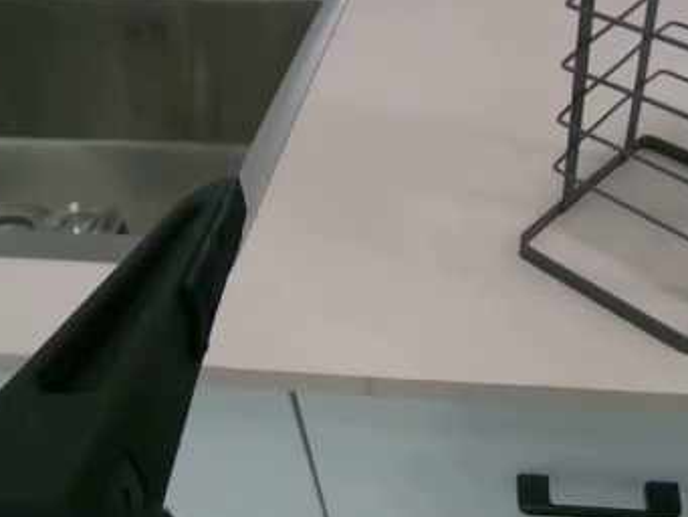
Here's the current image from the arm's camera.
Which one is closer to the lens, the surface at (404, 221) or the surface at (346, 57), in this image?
The surface at (404, 221) is nearer.
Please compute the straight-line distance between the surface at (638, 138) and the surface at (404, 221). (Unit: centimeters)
It's about 17.0 centimetres.
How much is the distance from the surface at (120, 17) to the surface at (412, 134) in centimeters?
approx 37.5 centimetres
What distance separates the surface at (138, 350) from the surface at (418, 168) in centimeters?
Best guess: 30.7 centimetres.
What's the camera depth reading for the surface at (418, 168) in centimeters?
38.1 centimetres.
